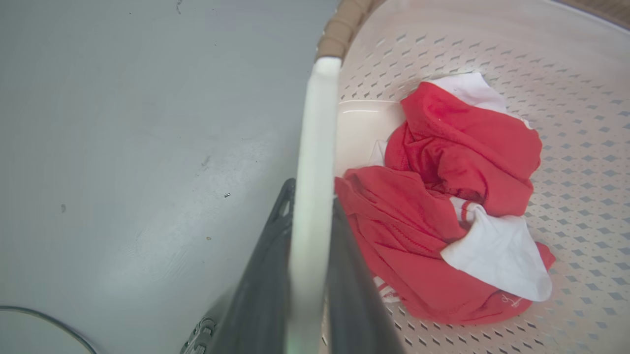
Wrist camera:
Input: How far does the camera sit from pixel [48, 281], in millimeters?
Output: 316 mm
